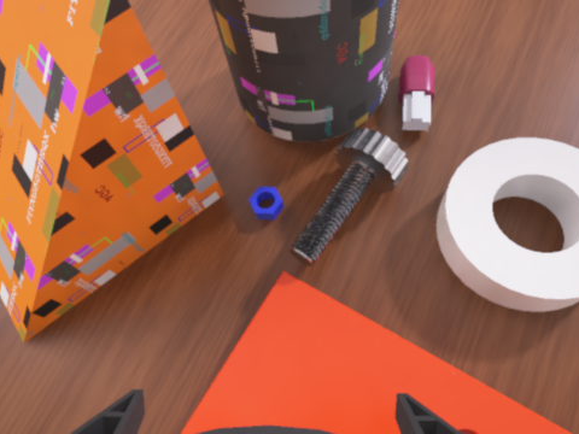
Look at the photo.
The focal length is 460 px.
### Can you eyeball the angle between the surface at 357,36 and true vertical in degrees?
0

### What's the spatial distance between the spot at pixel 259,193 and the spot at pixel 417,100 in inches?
3.2

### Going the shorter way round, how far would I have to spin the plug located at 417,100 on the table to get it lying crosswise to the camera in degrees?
83

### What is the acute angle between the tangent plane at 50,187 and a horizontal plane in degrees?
47

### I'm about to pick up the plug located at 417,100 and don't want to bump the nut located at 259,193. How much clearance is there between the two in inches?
2.5

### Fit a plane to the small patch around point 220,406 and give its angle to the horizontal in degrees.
0

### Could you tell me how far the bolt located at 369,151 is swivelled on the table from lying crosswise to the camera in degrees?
55

